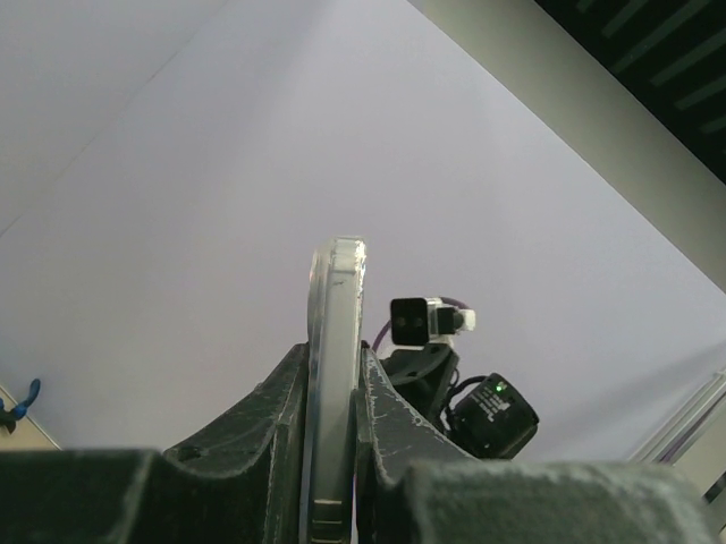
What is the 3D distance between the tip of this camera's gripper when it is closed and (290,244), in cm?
68.9

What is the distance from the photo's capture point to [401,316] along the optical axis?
16.83 inches

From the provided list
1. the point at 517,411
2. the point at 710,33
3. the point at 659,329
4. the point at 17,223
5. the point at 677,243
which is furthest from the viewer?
the point at 677,243

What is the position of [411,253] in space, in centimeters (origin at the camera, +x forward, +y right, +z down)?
(81.5, 8.0, -3.1)

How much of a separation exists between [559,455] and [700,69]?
2.076 m

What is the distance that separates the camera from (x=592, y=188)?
0.808 meters

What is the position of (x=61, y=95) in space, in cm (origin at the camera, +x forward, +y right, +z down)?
(72.7, -45.4, -26.6)

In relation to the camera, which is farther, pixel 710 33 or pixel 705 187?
pixel 705 187

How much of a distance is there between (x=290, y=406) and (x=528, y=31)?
2727 millimetres

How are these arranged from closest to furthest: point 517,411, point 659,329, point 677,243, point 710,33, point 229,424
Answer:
point 229,424, point 517,411, point 659,329, point 710,33, point 677,243

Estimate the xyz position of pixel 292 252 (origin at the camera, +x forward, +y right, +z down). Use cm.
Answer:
(82.3, -12.0, -3.3)

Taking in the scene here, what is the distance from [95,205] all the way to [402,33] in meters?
0.607

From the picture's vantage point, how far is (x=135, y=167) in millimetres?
841

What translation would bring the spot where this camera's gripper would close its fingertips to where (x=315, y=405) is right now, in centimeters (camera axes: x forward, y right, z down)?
(-3.5, -0.2, 0.5)

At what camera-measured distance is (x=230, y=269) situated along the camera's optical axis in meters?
0.826

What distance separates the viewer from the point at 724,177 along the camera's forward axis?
2.387m

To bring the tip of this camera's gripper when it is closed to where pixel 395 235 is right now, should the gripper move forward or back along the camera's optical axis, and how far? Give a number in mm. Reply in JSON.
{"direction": "forward", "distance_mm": 670}

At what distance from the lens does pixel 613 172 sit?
235.7 cm

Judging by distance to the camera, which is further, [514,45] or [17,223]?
[514,45]

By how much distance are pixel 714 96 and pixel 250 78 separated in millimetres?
2211

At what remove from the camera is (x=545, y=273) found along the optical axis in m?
0.805

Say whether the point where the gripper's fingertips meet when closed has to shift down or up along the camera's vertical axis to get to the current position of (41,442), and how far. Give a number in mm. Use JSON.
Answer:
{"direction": "down", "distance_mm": 239}

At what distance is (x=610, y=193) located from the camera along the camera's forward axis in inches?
31.76

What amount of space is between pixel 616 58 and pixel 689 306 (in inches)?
77.69

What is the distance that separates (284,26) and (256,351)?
562 millimetres

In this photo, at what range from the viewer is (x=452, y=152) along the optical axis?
821mm

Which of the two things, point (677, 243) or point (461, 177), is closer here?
point (461, 177)
